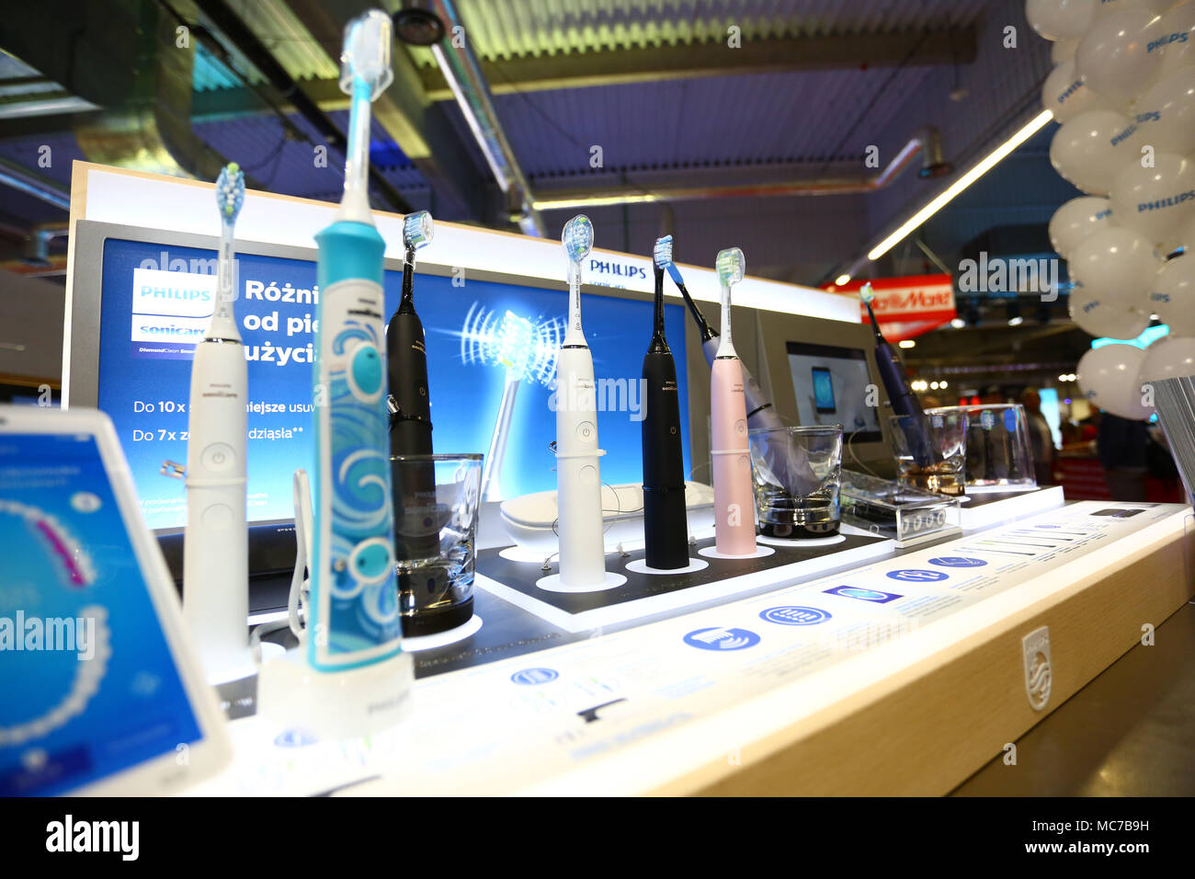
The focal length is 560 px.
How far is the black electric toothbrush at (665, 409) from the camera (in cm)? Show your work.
Edges: (656, 247), (671, 571)
Real size parallel to the image plane ≈ 33.6 cm
Size in pixels = √((671 - 656)² + (571 - 247)²) = 324 px
Depth = focal length × real size / size in pixels = 560 × 33.6 / 324 = 58.1 cm
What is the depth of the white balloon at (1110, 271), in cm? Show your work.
Edges: (1070, 255), (1152, 285)
Real size parallel to the image plane ≈ 25.6 cm
Size in pixels = √((1152 - 1070)² + (285 - 255)²) = 87 px
Depth = focal length × real size / size in pixels = 560 × 25.6 / 87 = 164.8 cm
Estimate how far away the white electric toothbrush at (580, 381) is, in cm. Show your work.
Edges: (575, 216), (582, 590)
Real size parallel to the image plane ≈ 34.3 cm
Size in pixels = √((582 - 575)² + (590 - 216)²) = 374 px
Depth = focal length × real size / size in pixels = 560 × 34.3 / 374 = 51.4 cm
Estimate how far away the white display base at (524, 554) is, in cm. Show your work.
Edges: (499, 551), (552, 558)
Real size parallel to the image plane ≈ 6.7 cm
Size in pixels = √((552 - 499)² + (558 - 551)²) = 53 px
Depth = focal length × real size / size in pixels = 560 × 6.7 / 53 = 70.8 cm
